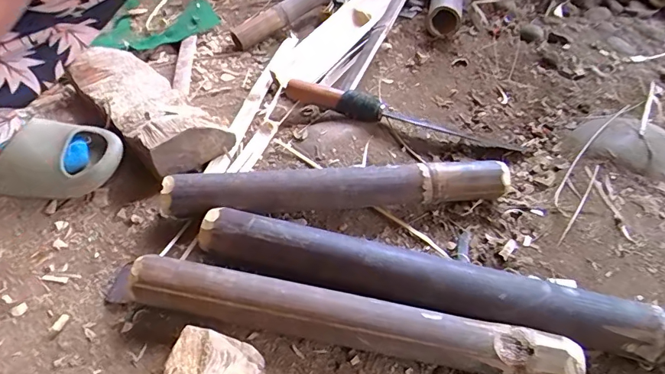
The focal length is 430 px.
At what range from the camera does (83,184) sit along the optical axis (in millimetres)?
482

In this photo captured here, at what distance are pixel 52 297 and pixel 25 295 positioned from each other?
0.026 meters

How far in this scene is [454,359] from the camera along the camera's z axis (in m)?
0.348

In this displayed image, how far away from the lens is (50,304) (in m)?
0.409

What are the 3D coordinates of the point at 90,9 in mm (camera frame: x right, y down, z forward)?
(-250, -183, 445)

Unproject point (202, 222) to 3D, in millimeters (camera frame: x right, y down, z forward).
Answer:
(-128, 35, 424)

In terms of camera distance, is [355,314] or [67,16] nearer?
[355,314]

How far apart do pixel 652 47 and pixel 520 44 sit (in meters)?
0.262

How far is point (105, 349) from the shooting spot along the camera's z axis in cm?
37.9

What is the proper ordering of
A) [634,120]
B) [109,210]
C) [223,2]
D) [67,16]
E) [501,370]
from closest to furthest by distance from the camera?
[501,370]
[67,16]
[109,210]
[634,120]
[223,2]

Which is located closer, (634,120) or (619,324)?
(619,324)

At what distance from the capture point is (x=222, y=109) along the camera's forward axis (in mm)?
628

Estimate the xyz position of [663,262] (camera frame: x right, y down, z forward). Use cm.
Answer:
(35.8, 8.2, 46.6)

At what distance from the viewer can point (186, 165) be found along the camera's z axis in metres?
0.512

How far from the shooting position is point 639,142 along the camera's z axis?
572mm

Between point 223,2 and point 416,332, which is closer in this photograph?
point 416,332

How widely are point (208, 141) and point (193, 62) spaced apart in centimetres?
26.2

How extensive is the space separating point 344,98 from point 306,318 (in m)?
0.331

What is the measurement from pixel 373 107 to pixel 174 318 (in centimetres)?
35.9

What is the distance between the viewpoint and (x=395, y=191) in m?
0.477

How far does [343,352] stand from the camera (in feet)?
1.266

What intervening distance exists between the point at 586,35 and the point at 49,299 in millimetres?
943

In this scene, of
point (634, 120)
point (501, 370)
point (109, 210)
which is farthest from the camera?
point (634, 120)
